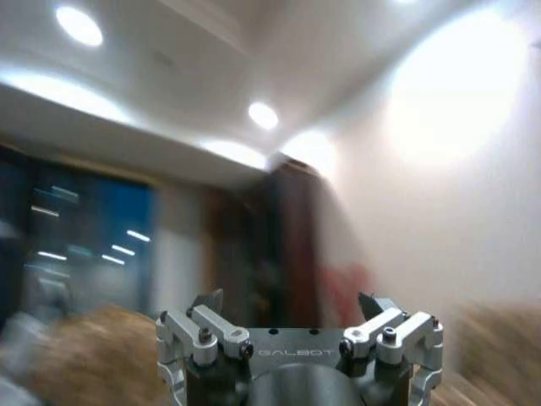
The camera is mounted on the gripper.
How far is the surface at 500,24 from me, looking through this camera? (in feet) Answer in JSON. Answer: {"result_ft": 4.9}
how far away is the surface at 464,100 from the camera in this shot
(in feet) Answer in JSON. Answer: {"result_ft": 5.2}
Please give distance of the surface at 450,167 from the surface at 308,258. (in feet) Answer in JSON. Answer: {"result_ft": 3.8}
Straight-line distance, the surface at 212,212 to the surface at 464,100? (in feet) Answer in JSON. Answer: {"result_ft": 8.9}
How far off is the surface at 212,212 from whoever took this picture? (in feet) Answer in JSON. Answer: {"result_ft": 11.4}
